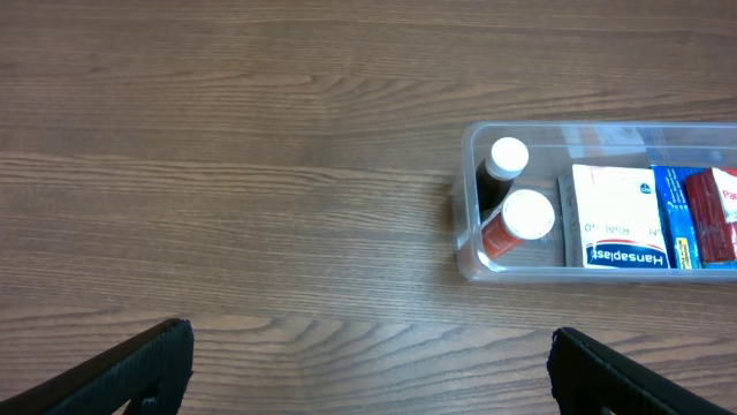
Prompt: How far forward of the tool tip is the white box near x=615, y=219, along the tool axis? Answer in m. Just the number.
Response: 0.242

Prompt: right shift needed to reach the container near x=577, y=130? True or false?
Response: True.

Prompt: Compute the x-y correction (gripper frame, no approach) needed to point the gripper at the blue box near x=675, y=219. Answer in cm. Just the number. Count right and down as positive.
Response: (29.6, 9.5)

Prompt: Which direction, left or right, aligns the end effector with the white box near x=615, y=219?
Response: right

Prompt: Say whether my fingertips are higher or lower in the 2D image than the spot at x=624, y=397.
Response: Higher.

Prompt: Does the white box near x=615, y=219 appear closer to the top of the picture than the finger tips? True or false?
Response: True.

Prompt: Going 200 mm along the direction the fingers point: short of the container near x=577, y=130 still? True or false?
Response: True.

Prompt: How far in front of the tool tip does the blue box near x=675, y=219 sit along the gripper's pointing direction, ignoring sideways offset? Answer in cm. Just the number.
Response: 24.7

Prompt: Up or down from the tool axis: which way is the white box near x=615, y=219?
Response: down

